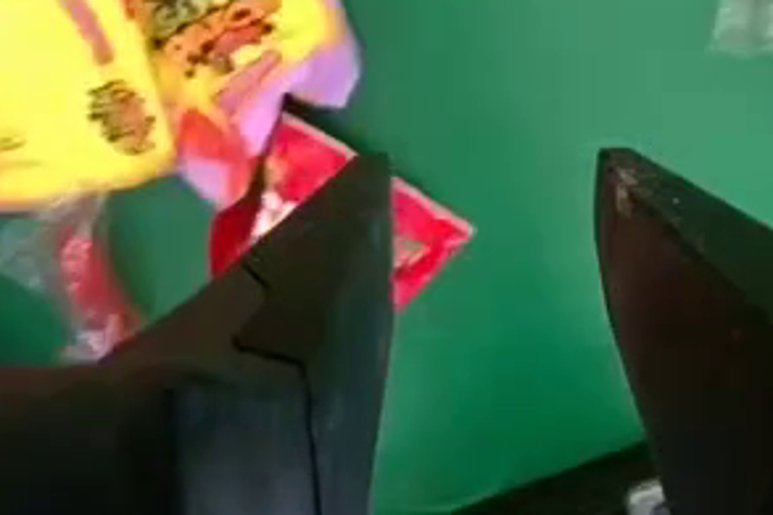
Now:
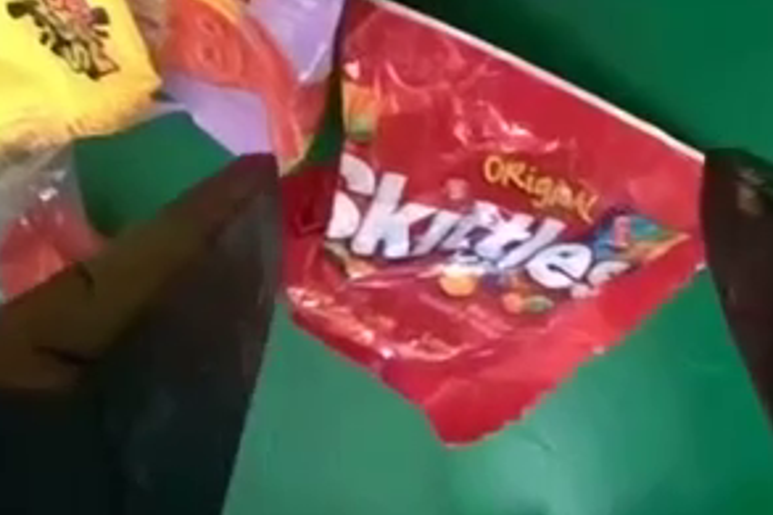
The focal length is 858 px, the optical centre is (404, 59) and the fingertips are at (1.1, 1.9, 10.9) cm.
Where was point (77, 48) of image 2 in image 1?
[128, 138]
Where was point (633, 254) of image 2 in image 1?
[403, 258]
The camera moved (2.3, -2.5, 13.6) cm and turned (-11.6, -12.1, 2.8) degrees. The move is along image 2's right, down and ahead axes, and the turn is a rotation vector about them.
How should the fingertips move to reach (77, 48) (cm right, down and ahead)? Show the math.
Same point in image 1: (128, 138)
Lens distortion: small
Corrected for the turn = (128, 138) rotated by (11.6, 12.1, -2.8) degrees = (318, -28)
Disparity in x = 318 - 77 = 241 px
Pixels from centre = 318 - 404 = -86 px
Depth = (focal length × move right - pixels from centre × move ahead) / disparity = (858 × 2.3 - (-86) × 13.6) / 241 = (1973.4 - (-1169.6)) / 241 = 3143 / 241 = 13.0 cm
Right of the camera = (x - centre x) × depth / focal length = (77 - 404) × 13.0 / 858 = -5.0 cm
Down from the camera = (y - centre y) × depth / focal length = (48 - 59) × 13.0 / 858 = -0.2 cm
From the fingertips = (right, down, depth) - fingertips = (-5.0, -0.2, 13.0) - (1.1, 1.9, 10.9) = (-6.1, -2.1, 2.1) cm
Is that point where the fingertips would close? no
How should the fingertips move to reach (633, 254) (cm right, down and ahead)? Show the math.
Same point in image 1: (403, 258)
Lens distortion: small
Corrected for the turn = (403, 258) rotated by (11.6, 12.1, -2.8) degrees = (591, 78)
Disparity in y = 78 - 254 = -176 px
Pixels from centre = 78 - 59 = 19 px
Depth = (focal length × move down - pixels from centre × move ahead) / disparity = (858 × (-2.5) - 19 × 13.6) / (-176) = (-2145 - 258.4) / (-176) = -2403.4 / (-176) = 13.7 cm
Right of the camera = (x - centre x) × depth / focal length = (633 - 404) × 13.7 / 858 = 3.7 cm
Down from the camera = (y - centre y) × depth / focal length = (254 - 59) × 13.7 / 858 = 3.1 cm
From the fingertips = (right, down, depth) - fingertips = (3.7, 3.1, 13.7) - (1.1, 1.9, 10.9) = (2.6, 1.2, 2.8) cm
Is that point where the fingertips would close? no
